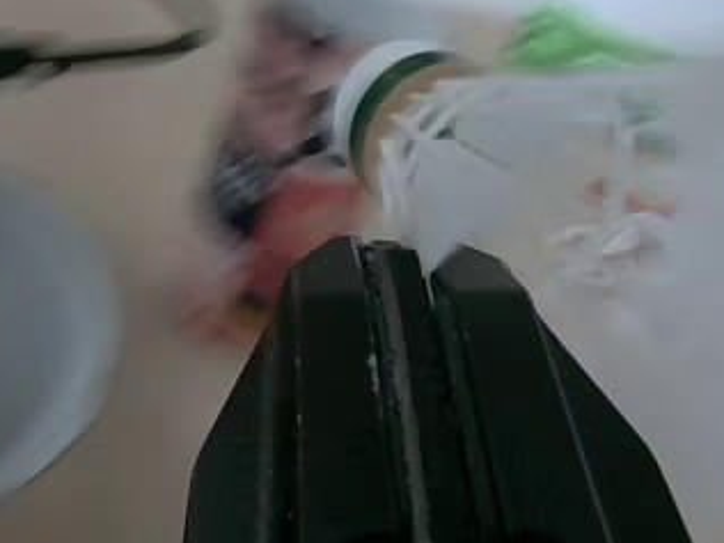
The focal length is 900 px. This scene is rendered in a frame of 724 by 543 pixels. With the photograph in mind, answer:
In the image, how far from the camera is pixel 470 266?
0.278 ft

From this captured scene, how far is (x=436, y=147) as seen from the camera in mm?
111

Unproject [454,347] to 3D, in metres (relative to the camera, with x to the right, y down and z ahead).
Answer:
(0.007, 0.006, 0.073)

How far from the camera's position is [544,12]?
2.471 ft

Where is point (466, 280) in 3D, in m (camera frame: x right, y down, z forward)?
(0.009, 0.001, 0.081)

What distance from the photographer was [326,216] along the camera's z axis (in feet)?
1.104

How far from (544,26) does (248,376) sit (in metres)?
0.711

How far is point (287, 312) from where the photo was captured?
0.254ft

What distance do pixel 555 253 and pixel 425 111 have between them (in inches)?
1.05

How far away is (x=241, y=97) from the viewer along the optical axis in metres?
0.328

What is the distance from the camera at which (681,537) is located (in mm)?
64

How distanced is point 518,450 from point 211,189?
11.64 inches

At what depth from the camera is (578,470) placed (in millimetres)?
65

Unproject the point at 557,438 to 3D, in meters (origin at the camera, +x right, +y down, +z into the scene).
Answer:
(0.014, 0.012, 0.066)

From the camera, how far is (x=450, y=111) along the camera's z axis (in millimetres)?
112
